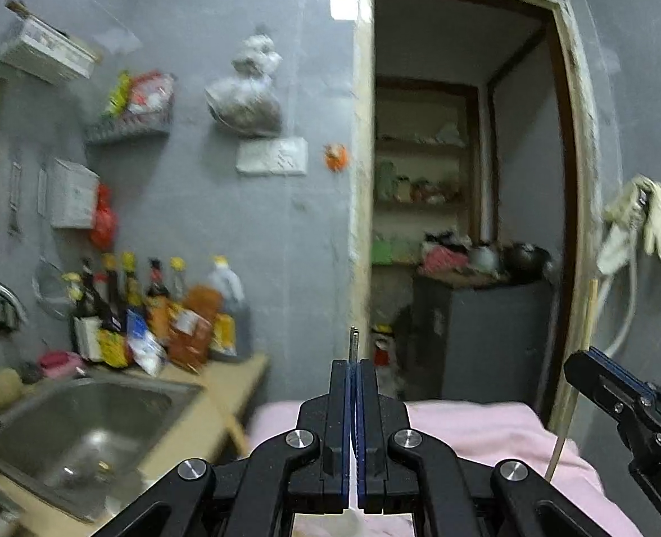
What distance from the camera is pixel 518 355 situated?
1.255 m

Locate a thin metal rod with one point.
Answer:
[353,341]

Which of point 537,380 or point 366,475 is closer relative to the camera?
point 366,475

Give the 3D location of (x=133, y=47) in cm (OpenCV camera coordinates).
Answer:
(-64.5, -71.6, 81.0)

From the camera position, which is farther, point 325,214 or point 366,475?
point 325,214

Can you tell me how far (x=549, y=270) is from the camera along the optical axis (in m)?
1.245

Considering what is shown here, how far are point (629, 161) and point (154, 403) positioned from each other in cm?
143.7

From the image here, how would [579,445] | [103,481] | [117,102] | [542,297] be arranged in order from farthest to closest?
[542,297] > [579,445] > [117,102] > [103,481]

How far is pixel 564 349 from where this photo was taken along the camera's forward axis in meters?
0.927

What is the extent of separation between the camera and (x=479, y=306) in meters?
1.216

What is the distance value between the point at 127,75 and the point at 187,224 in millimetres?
497

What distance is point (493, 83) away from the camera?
1.751m

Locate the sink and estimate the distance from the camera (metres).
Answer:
(82, 425), 0.575 metres

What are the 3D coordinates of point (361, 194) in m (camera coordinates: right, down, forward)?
(0.077, -0.186, 0.854)

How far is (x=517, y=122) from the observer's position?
1518 millimetres

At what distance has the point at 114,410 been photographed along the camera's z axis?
0.619m

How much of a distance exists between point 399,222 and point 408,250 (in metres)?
0.194

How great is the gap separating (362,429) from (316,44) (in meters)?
0.974

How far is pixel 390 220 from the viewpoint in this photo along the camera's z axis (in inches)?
85.83
